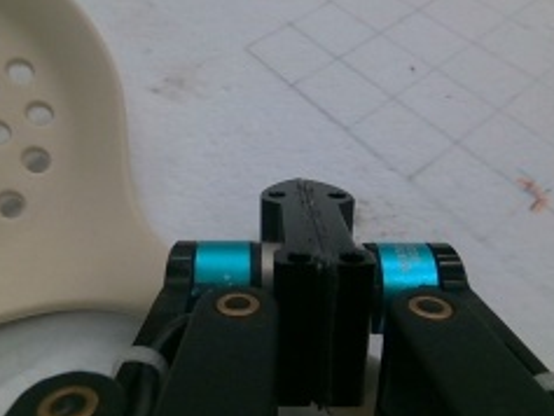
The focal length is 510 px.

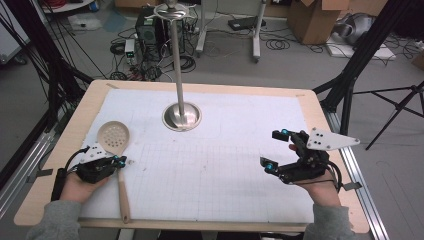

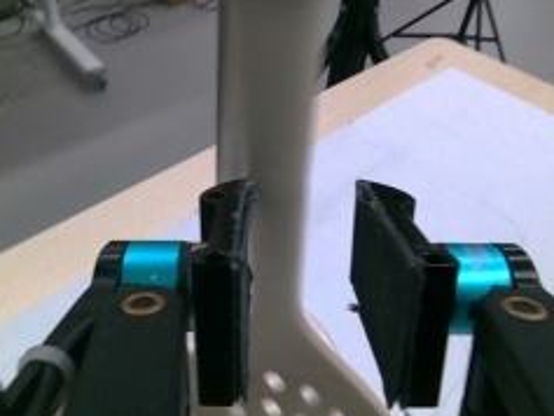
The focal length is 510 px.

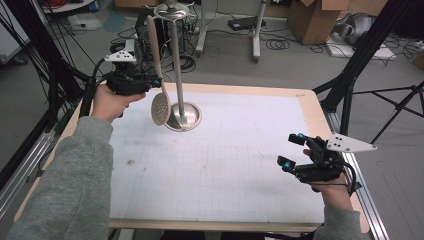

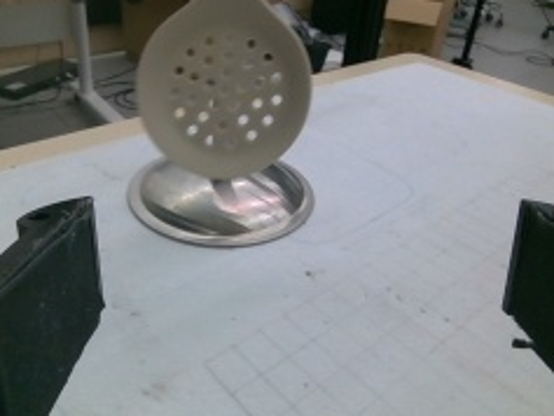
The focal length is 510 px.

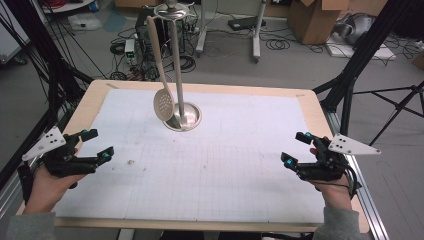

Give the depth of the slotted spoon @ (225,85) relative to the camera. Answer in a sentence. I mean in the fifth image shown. It's 33.0 cm away.
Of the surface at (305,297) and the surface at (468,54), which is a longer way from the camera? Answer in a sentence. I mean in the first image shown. The surface at (468,54) is further.
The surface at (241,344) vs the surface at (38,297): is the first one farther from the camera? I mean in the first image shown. no
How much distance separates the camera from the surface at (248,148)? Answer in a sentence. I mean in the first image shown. The surface at (248,148) sits about 14.3 cm away.
